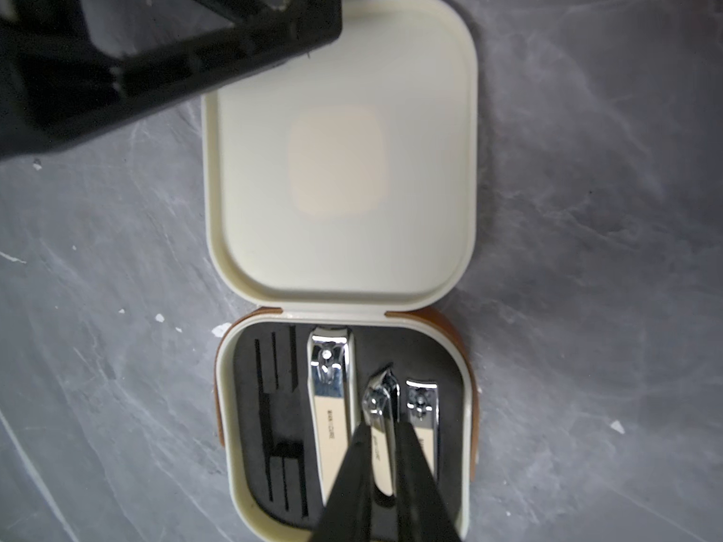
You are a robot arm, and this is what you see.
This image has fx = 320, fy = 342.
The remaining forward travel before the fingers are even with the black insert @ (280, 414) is 0.035 meters.
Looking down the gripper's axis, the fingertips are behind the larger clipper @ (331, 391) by 0.030 meters.
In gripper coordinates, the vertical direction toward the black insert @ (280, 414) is down.
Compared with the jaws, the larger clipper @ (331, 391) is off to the left.
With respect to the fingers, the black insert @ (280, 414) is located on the left.
